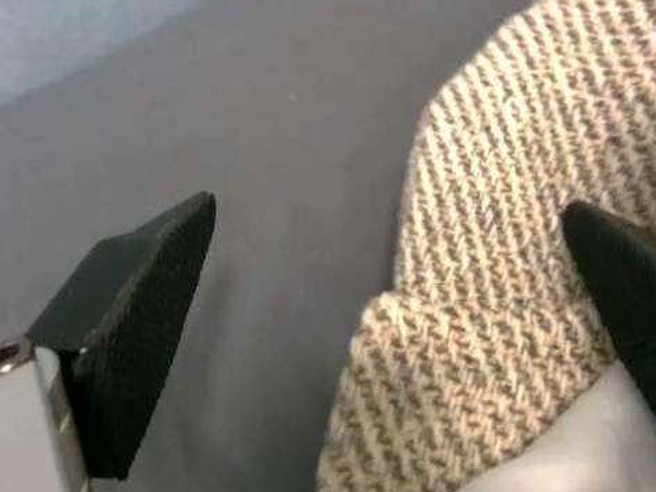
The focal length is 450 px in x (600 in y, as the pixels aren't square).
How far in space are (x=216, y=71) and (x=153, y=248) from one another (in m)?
0.177

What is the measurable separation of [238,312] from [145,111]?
4.42 inches

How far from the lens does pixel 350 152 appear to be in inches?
8.63

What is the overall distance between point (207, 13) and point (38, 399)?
260 millimetres

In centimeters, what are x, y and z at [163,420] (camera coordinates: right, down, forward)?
(-6.0, 4.8, 17.1)

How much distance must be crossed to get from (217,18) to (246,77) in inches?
2.22

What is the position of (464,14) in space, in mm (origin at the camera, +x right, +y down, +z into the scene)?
(80, -102, 256)

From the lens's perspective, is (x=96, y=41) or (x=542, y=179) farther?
(x=96, y=41)

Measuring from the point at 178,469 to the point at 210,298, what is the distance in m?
0.051

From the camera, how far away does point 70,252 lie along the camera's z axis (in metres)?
0.199

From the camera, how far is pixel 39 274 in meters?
0.195

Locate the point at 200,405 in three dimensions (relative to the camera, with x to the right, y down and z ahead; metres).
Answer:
(-0.047, 0.044, 0.173)

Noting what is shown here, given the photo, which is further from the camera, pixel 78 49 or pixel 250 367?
pixel 78 49

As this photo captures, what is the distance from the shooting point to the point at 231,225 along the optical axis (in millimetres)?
207

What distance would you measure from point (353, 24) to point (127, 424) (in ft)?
0.725

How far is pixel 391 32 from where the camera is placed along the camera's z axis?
0.838 feet

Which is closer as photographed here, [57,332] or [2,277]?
[57,332]

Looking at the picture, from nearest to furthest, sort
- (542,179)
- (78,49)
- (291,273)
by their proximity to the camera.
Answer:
(542,179) < (291,273) < (78,49)

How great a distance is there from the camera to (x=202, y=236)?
124 mm

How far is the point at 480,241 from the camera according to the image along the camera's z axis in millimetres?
139

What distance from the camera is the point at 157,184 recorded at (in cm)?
21.8

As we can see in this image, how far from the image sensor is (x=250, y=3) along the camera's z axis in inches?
11.41

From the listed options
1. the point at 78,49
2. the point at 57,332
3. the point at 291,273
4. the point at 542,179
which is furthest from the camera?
the point at 78,49
